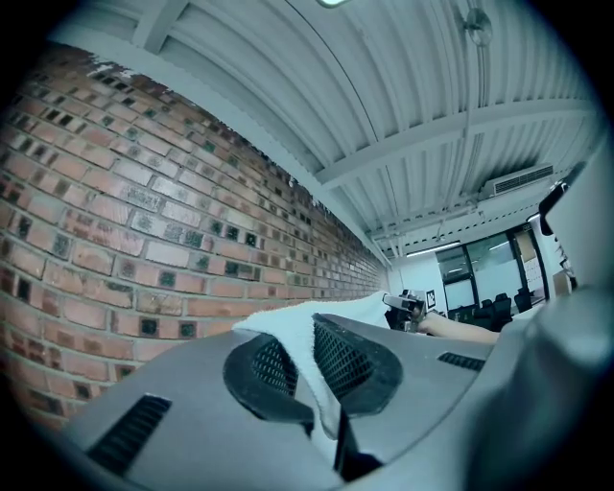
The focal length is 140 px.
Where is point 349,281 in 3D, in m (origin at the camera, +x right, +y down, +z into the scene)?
(0.392, 0.322, 1.203)

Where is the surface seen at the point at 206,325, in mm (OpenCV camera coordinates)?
(-265, 221, 320)

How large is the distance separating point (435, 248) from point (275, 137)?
3.561 m

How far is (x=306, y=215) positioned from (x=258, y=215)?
14.79 inches

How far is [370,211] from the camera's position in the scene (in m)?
2.059

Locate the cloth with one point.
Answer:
(297, 350)

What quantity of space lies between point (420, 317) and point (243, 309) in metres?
0.532

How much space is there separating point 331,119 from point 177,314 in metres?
1.388

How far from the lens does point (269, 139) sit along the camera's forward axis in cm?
76.6

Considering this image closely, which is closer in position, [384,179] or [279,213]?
[279,213]

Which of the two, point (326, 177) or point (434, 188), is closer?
point (326, 177)

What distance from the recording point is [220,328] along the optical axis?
0.347m

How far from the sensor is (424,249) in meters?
2.710

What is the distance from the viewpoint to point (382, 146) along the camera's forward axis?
3.297 ft

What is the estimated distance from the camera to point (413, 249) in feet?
11.061

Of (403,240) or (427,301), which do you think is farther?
(403,240)

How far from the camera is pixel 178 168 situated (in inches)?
13.33

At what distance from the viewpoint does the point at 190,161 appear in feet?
1.221
